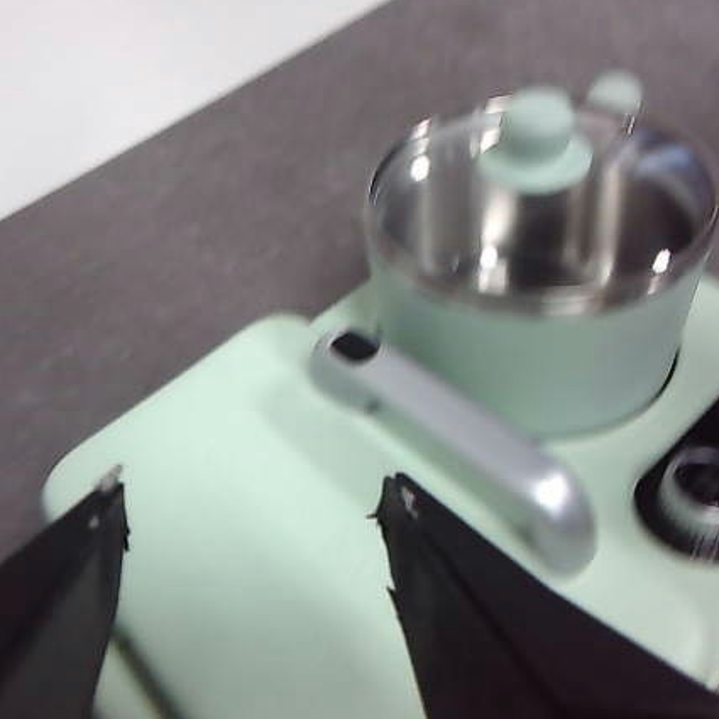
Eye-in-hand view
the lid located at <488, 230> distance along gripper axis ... 313 millimeters.
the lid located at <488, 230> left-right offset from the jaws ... 133 millimeters to the right.
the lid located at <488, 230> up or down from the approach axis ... Down.
